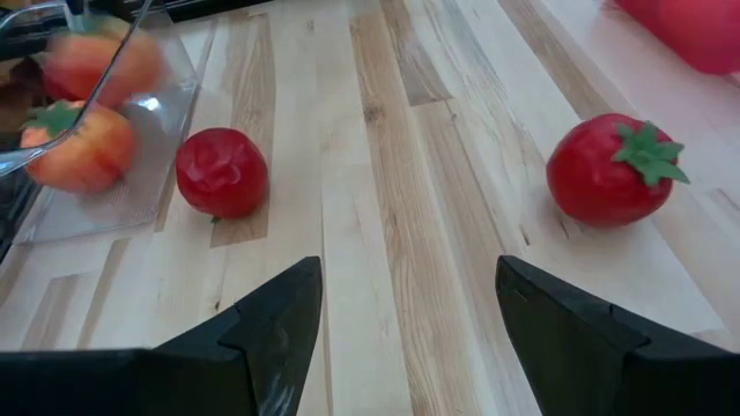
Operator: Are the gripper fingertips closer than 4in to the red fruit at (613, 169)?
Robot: no
